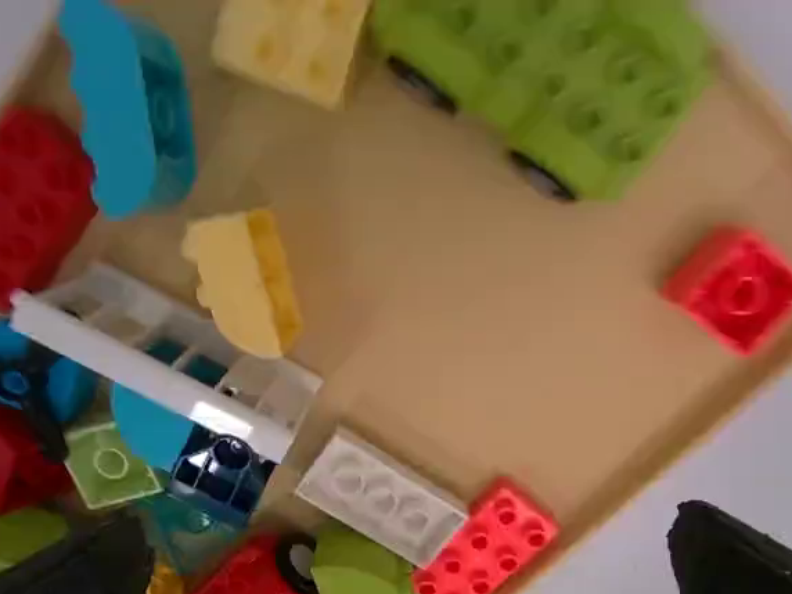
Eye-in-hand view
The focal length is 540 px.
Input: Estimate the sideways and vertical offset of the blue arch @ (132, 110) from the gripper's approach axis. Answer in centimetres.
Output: The alignment correction needed for the blue arch @ (132, 110) in gripper coordinates is 8.1 centimetres to the left and 6.3 centimetres up.
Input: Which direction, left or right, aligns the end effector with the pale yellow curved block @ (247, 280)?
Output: From what I can see, left.
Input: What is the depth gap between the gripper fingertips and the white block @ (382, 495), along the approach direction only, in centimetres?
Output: It's 9.2 centimetres.
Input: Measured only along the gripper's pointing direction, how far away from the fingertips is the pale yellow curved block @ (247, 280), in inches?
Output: Something like 3.7 inches.
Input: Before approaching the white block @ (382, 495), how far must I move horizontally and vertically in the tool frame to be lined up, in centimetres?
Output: It's 1.1 centimetres to the left and 7.5 centimetres down.
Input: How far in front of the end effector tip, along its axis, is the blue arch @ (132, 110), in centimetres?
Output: 9.9 centimetres forward.
